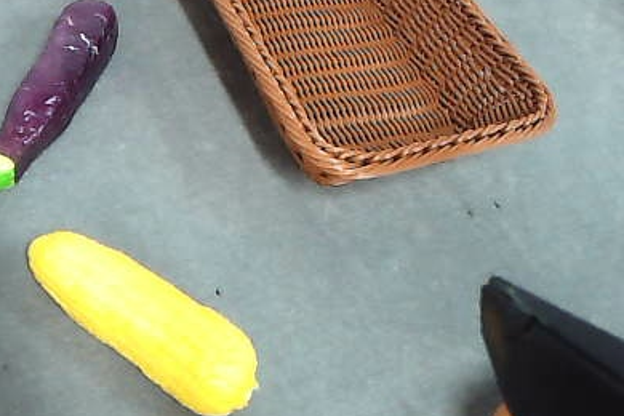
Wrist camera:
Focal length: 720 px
Q1. The eggplant lands on which side, left or right, if the image is flipped side-to-side?
A1. right

Q2. Which vertical rule-of-thirds line is the eggplant nearer to: left or right?
A2. left

